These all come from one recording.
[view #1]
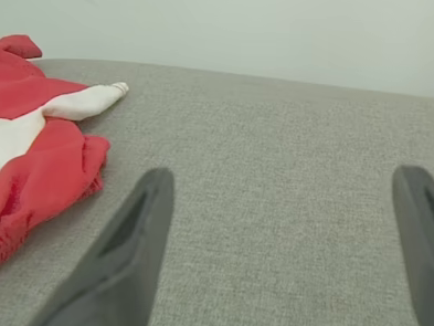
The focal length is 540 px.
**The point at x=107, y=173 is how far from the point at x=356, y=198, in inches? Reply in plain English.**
Close to 5.7 inches.

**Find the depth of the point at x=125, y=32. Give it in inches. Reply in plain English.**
Approximately 25.5 inches.

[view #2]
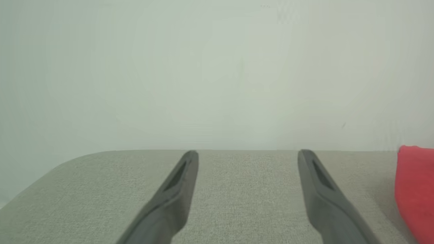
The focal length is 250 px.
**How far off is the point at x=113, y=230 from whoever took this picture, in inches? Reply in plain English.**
Somewhere near 11.0 inches.

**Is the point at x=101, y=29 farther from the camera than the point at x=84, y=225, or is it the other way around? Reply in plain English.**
The farther one is the point at x=101, y=29.

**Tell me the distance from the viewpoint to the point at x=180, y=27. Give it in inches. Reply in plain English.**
Somewhere near 22.4 inches.

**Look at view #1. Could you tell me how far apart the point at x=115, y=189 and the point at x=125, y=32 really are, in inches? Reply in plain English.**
Just about 14.9 inches.

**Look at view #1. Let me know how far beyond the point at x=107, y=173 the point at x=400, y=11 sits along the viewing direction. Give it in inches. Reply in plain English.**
The point at x=400, y=11 sits 9.6 inches further back.

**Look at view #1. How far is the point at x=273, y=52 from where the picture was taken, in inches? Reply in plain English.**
24.4 inches or so.

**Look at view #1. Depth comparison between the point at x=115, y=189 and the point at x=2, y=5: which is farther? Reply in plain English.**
The point at x=2, y=5 is further.

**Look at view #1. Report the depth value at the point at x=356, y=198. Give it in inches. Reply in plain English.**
Around 11.7 inches.

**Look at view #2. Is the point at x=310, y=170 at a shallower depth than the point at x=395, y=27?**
yes

